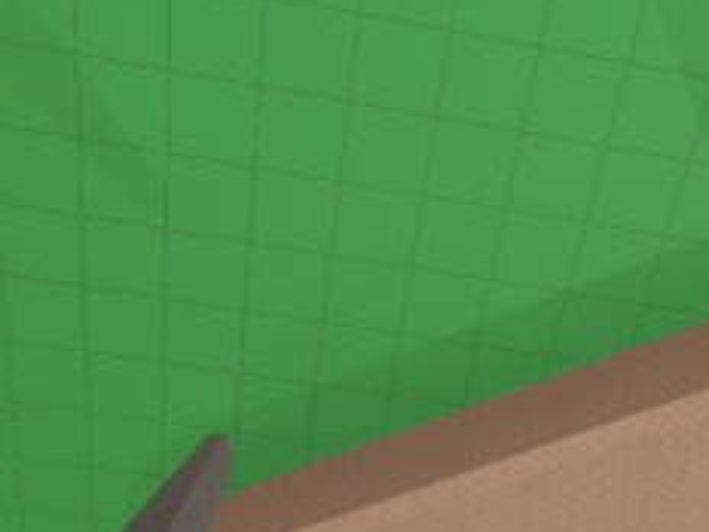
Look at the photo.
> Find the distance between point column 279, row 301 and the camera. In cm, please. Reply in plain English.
15.3 centimetres.
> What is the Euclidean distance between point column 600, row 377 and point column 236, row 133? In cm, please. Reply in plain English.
About 7.4 centimetres, straight-line.
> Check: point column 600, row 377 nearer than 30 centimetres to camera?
yes
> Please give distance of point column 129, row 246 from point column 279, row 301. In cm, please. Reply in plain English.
Around 2.6 centimetres.
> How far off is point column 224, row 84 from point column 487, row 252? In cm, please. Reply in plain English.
Approximately 5.0 centimetres.
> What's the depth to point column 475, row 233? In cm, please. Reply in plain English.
14.2 centimetres, roughly.
